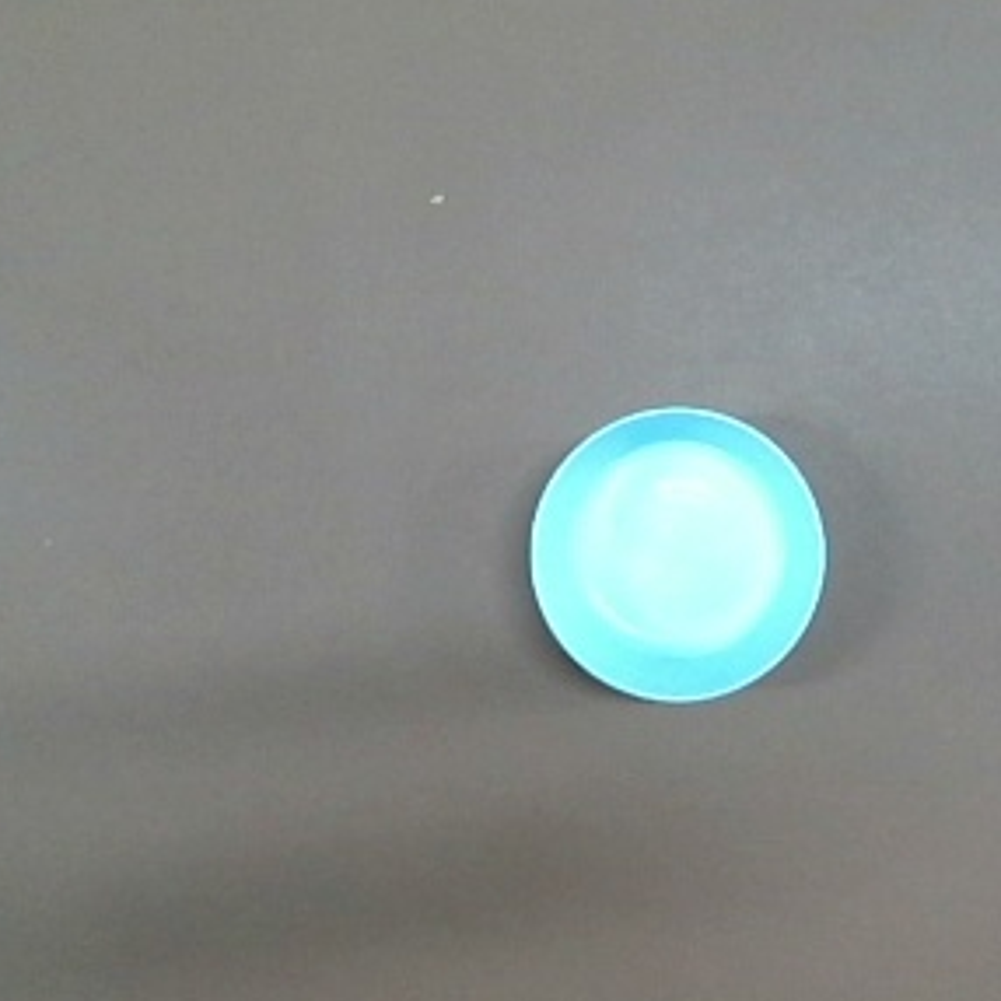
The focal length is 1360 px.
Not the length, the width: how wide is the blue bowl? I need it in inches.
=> Approx. 4.9 inches.
